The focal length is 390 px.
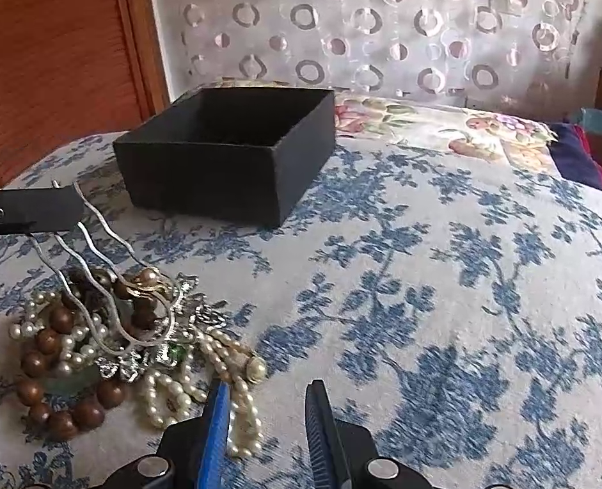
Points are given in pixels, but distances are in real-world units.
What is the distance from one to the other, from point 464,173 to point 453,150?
0.805 metres

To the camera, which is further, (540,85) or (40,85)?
(540,85)

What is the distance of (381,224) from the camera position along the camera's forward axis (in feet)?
0.824

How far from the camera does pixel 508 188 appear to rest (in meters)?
0.287

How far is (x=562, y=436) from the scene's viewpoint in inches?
5.02

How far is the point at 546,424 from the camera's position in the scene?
0.438ft

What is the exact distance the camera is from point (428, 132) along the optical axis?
1.115 metres

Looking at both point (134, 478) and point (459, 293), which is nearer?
point (134, 478)

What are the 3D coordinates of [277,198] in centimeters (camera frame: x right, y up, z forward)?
(-1.4, 2.8, 23.5)

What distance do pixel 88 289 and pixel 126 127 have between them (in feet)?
4.252

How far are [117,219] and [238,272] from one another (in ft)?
0.409

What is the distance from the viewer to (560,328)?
0.572 feet

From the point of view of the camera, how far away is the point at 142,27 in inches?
48.26

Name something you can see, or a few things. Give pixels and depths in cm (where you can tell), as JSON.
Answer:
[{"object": "wooden wardrobe", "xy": [13, 4], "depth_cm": 69.4}, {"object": "bedspread", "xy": [493, 312], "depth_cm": 18.6}, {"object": "silver wavy-pronged hair comb", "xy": [116, 272]}]

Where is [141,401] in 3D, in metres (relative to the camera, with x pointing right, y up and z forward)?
(-0.071, -0.069, 0.154)

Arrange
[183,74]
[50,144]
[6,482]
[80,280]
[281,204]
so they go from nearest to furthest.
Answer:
[6,482], [80,280], [281,204], [50,144], [183,74]

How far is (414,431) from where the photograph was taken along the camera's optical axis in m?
0.139

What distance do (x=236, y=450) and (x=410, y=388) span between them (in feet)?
0.253
